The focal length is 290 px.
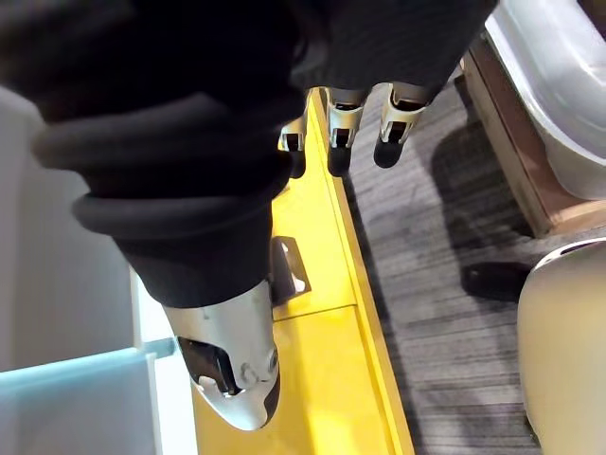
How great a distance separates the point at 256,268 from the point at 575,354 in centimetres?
9.5

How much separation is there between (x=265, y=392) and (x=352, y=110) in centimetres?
11.8

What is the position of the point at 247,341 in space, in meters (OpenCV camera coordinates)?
(-0.011, 0.024, 0.065)

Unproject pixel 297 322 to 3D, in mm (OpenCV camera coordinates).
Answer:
(3, 150, 504)

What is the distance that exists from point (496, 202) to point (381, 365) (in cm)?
38.0

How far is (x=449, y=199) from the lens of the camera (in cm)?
59.5

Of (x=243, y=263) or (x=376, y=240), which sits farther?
(x=376, y=240)

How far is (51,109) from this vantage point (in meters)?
0.043

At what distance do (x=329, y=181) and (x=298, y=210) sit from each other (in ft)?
0.254

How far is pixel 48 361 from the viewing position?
0.736 meters

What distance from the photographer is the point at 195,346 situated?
0.201 ft

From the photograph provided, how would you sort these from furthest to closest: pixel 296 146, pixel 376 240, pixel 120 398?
pixel 120 398 → pixel 376 240 → pixel 296 146

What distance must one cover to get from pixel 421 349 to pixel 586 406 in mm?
576

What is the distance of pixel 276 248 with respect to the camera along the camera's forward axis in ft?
1.621

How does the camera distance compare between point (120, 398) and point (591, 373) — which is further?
point (120, 398)

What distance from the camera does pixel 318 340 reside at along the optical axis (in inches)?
18.85

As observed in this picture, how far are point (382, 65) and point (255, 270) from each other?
0.052 meters

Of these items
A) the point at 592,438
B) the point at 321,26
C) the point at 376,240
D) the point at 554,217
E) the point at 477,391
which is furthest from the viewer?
the point at 376,240

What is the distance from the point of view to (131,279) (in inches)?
39.18

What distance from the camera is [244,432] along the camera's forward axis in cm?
53.8

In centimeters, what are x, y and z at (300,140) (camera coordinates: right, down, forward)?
(0.2, -4.6, 13.6)

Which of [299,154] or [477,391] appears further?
[477,391]

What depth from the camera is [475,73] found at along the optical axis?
0.438 meters
